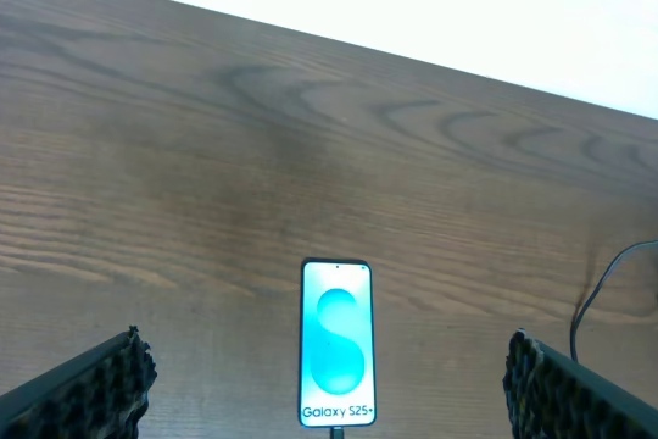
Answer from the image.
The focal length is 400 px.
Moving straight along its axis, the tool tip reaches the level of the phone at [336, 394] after 0.198m.
